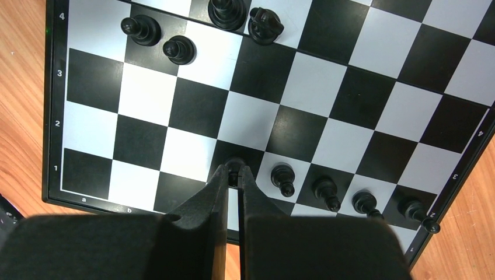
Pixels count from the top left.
What's the actual width across the black chessman at <139, 26> in centimeters? 1.5 cm
dist the board at <356, 101> to the black chessman at <139, 26> in centimeters? 12.7 cm
